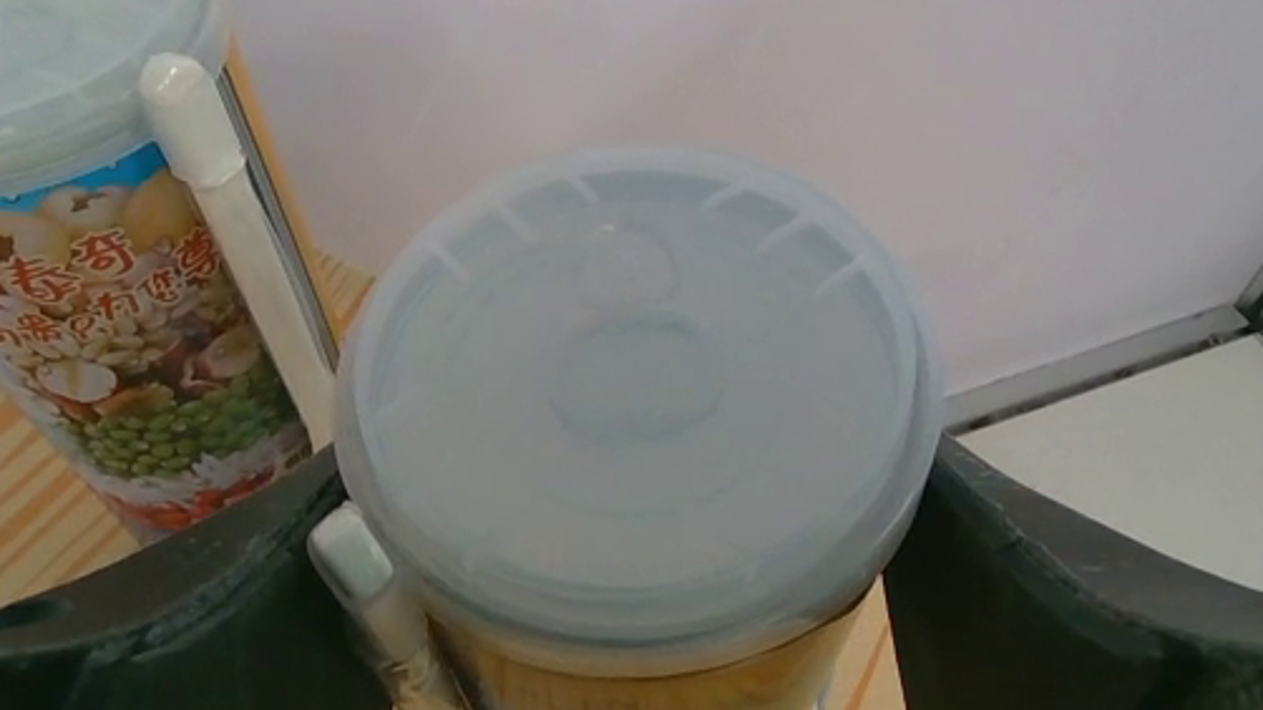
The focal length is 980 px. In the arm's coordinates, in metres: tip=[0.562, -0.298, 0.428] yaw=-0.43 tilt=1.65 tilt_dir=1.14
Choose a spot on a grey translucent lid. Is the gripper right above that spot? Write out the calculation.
Grey translucent lid: at (640, 406)
Where the gripper would land: (647, 431)
Error right in the picture ≈ -0.002 m
Error up in the picture ≈ -0.027 m (measured parallel to the ground, though from here the point appears above the landing spot)
Picture right, in the arm's axes = (cos(yaw), sin(yaw)) = (cos(-0.43), sin(-0.43)) = (0.909, -0.417)
Picture up, in the arm's axes = (-sin(yaw), cos(yaw)) = (0.417, 0.909)
Move = error right × picture right + error up × picture up = -0.002 × (0.909, -0.417) + (-0.027) × (0.417, 0.909) = (-0.013, -0.024) m
Goal = tip + move = (0.562, -0.298) + (-0.013, -0.024) = (0.549, -0.322) m
Distance to move = √((-0.013)² + (-0.024)²) = 0.027 m
Lined up (within 0.02 m)? 0.027 ≥ 0.02, so no
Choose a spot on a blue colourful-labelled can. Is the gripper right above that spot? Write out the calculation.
Blue colourful-labelled can: at (86, 288)
Where the gripper would land: (647, 431)
Error right in the picture ≈ -0.089 m
Error up in the picture ≈ 0.019 m
Picture right, in the arm's axes = (cos(yaw), sin(yaw)) = (cos(-0.43), sin(-0.43)) = (0.909, -0.417)
Picture up, in the arm's axes = (-sin(yaw), cos(yaw)) = (0.417, 0.909)
Move = error right × picture right + error up × picture up = -0.089 × (0.909, -0.417) + 0.019 × (0.417, 0.909) = (-0.073, 0.054) m
Goal = tip + move = (0.562, -0.298) + (-0.073, 0.054) = (0.489, -0.244) m
Distance to move = √((-0.073)² + 0.054²) = 0.091 m
Lined up (within 0.02 m)? 0.091 ≥ 0.02, so no
